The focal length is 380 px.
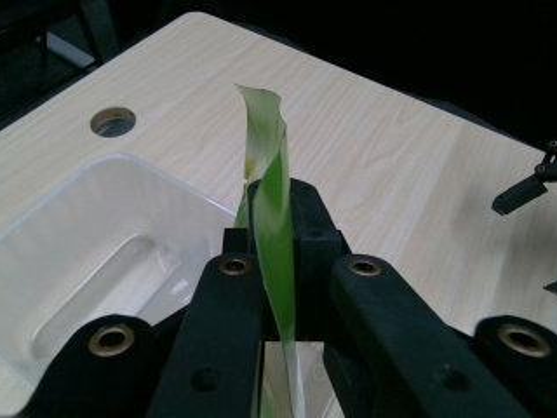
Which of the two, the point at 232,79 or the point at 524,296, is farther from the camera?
the point at 232,79

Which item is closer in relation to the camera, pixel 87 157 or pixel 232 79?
pixel 87 157

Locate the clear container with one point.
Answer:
(40, 262)

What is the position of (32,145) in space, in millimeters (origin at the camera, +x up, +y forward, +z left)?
(67, 376, 258)

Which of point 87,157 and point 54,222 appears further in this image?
point 87,157

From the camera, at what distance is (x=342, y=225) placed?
35.9 cm

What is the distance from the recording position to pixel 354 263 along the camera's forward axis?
7.9cm

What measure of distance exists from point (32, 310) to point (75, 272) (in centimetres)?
4.0

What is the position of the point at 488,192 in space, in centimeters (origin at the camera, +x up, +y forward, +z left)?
(1.7, 40.6, -21.7)

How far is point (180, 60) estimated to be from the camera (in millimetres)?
482

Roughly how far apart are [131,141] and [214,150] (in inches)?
3.53

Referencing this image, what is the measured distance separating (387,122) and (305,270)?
40.5 centimetres

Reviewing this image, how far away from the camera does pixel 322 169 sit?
398mm

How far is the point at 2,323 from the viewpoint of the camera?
0.235 meters

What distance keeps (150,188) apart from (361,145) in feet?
0.807

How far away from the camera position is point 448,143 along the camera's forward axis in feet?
1.453

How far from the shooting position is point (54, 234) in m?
0.251

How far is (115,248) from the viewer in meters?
0.311
